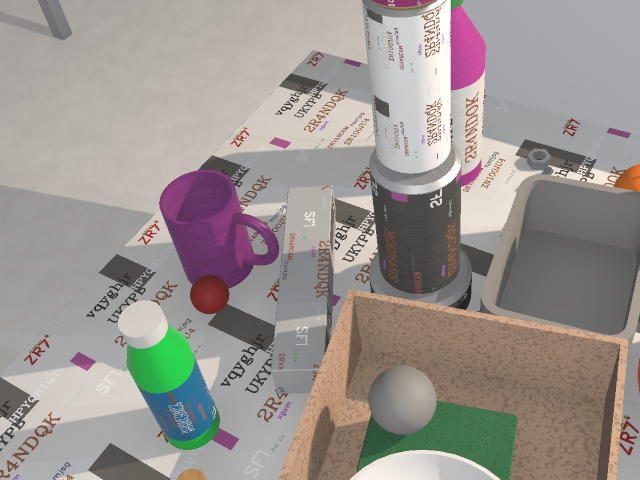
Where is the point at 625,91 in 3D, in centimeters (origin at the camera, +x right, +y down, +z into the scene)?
(38.1, -18.5, 98.5)

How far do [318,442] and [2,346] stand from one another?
1127 mm

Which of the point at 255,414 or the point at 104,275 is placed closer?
the point at 255,414

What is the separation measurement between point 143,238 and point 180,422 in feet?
0.797

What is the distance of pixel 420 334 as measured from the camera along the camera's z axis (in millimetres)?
604

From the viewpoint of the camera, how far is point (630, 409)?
58.5 centimetres

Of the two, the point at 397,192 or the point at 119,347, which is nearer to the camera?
the point at 397,192

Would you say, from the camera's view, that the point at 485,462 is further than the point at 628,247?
No

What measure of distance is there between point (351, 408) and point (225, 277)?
17.0 centimetres

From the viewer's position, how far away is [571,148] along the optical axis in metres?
0.777

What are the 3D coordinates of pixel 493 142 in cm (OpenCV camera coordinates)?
(17.5, -9.8, 79.6)

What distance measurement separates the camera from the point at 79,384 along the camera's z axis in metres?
0.661

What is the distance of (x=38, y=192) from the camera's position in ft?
5.898

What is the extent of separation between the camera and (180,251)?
68.3cm

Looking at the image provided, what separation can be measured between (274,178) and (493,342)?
31.2cm

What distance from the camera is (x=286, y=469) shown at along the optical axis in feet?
1.660

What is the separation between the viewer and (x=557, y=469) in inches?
21.99
